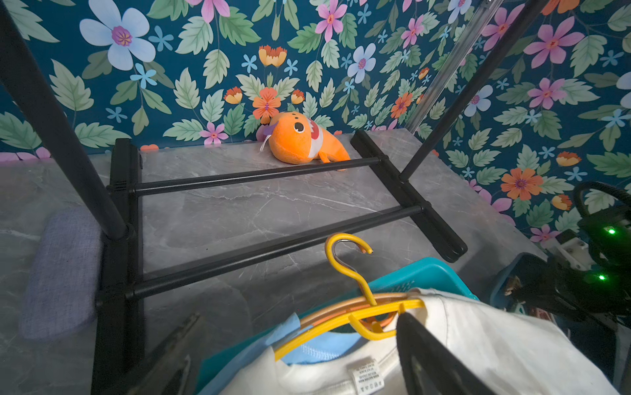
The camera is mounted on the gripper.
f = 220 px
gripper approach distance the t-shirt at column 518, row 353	6.7 cm
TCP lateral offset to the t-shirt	right 21.1 cm
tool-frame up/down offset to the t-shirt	down 13.6 cm
